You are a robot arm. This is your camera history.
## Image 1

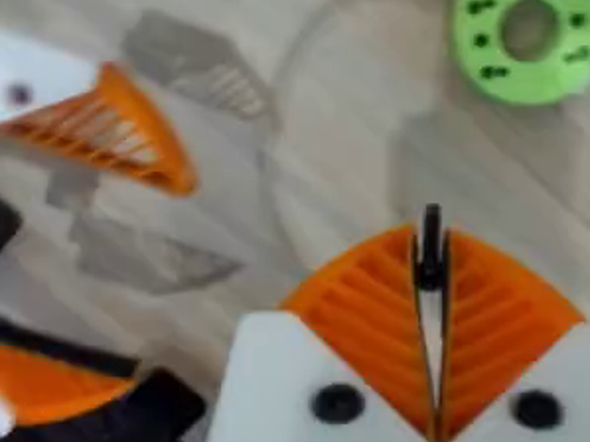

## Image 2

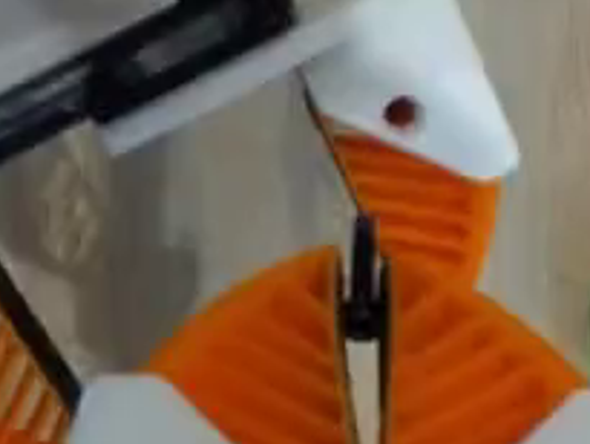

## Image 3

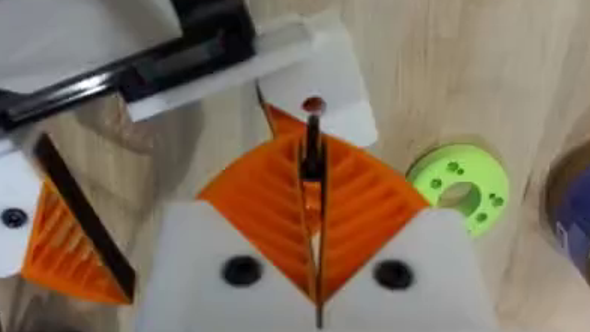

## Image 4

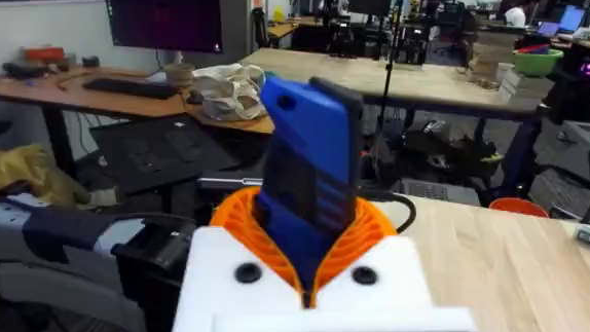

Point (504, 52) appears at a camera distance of 210.8 centimetres.
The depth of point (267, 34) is 309.2 centimetres.
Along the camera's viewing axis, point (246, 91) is 139.8 centimetres out.
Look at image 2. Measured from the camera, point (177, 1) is 22.4 centimetres away.
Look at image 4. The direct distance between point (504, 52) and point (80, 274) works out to 234.2 centimetres.
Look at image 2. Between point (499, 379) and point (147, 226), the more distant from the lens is point (147, 226).
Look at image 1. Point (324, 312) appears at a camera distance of 17.3 centimetres.
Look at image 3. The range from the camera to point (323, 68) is 21.1 centimetres.
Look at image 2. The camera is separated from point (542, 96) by 44.1 centimetres.
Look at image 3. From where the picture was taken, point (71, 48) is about 15.5 centimetres away.
